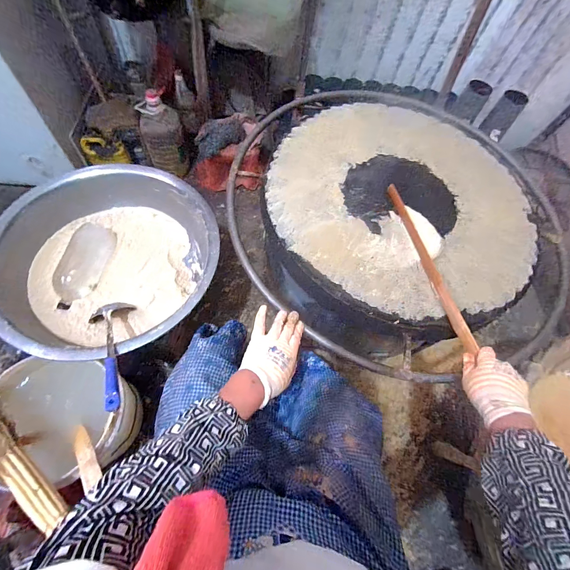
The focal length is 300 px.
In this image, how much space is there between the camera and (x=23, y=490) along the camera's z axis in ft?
1.637

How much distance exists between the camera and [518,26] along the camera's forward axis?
126.9 cm

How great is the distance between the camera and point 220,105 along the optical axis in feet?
4.012

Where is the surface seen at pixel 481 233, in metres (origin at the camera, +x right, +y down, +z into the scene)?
(0.438, -0.114, 0.688)

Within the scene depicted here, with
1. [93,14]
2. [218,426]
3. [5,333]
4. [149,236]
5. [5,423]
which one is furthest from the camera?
[93,14]

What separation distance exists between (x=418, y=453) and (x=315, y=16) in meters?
1.713

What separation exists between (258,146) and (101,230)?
668 millimetres

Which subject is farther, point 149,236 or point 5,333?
point 149,236

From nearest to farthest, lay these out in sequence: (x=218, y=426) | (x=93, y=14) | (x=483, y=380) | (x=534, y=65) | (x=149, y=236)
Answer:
1. (x=218, y=426)
2. (x=483, y=380)
3. (x=149, y=236)
4. (x=93, y=14)
5. (x=534, y=65)

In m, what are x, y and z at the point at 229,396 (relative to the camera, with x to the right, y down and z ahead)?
(-0.077, 0.154, 0.419)

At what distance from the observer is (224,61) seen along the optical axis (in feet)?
3.675

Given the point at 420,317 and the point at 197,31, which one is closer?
the point at 420,317

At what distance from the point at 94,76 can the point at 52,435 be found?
3.839 feet

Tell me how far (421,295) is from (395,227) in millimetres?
161

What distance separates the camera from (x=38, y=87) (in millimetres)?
950

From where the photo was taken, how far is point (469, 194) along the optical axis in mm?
731

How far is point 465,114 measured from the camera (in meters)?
1.145

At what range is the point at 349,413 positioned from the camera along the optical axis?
576 mm

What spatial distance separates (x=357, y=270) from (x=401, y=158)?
0.343 metres

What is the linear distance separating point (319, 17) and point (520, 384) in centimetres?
152.9

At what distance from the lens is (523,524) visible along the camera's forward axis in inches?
13.94

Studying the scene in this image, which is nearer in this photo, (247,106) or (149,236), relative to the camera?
(149,236)

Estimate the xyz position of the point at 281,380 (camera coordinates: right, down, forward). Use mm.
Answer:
(-5, 150, 481)
